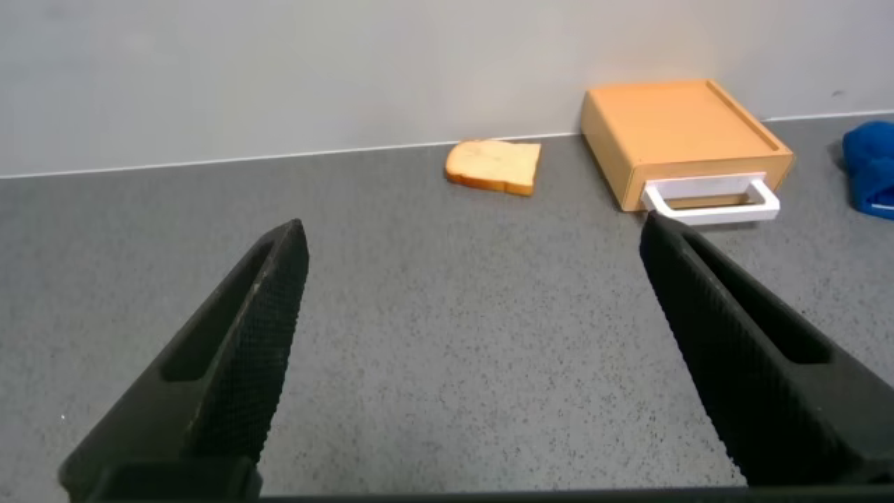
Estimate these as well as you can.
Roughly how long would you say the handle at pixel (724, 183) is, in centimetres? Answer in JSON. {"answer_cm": 15.2}
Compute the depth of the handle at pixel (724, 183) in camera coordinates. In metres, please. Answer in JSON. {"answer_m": 0.556}
